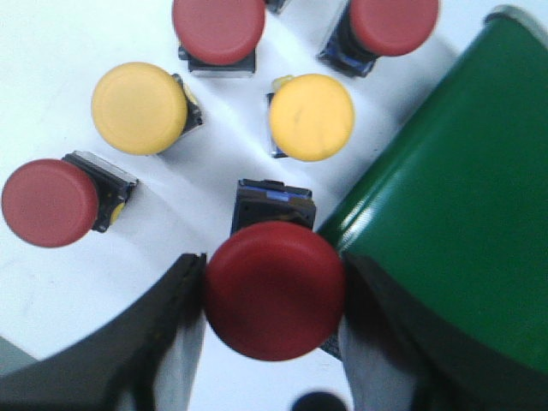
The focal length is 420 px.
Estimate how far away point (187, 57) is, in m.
0.21
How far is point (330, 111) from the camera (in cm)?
18.4
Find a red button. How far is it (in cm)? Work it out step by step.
Position in the image: (50, 201)
Edges: (50, 159), (50, 247)
Size in the image = 247 - 159 = 88 px
True size ≈ 3.7 cm
Distance = focal length * true size / size in the image = 420 * 3.7 / 88 = 17.7 cm
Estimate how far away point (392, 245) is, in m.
0.20
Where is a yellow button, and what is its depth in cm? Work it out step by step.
Position in the image: (139, 102)
Edges: (92, 108), (186, 108)
Size in the image = 186 - 92 = 94 px
True size ≈ 3.8 cm
Distance = focal length * true size / size in the image = 420 * 3.8 / 94 = 17.0 cm
